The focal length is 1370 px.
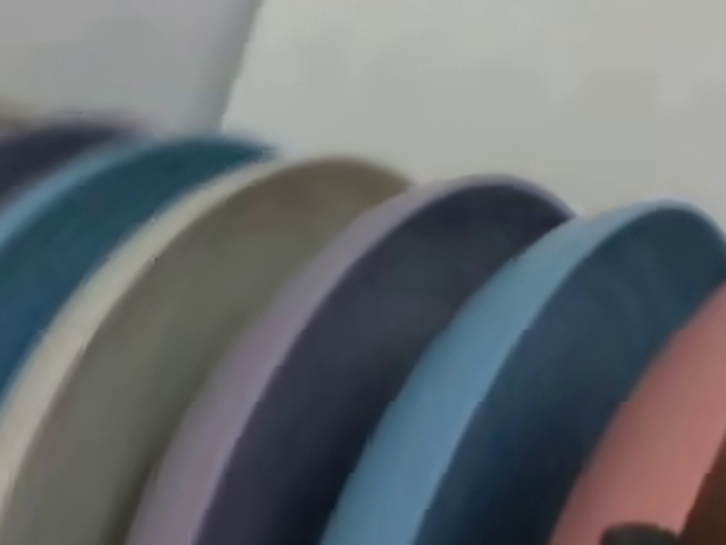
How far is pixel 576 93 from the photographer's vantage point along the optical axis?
450 mm

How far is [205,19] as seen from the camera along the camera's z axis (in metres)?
0.487

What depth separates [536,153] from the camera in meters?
0.448

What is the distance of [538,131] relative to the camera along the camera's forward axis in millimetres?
451

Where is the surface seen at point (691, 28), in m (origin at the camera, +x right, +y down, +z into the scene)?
(0.105, -0.078, 0.442)

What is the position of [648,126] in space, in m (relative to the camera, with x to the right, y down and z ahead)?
(0.091, -0.046, 0.437)

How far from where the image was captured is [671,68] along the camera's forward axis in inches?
17.33

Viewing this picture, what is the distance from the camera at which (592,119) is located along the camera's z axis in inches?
17.50

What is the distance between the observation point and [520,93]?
458 millimetres

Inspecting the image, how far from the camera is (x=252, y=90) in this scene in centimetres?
49.9

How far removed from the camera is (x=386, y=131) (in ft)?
1.550
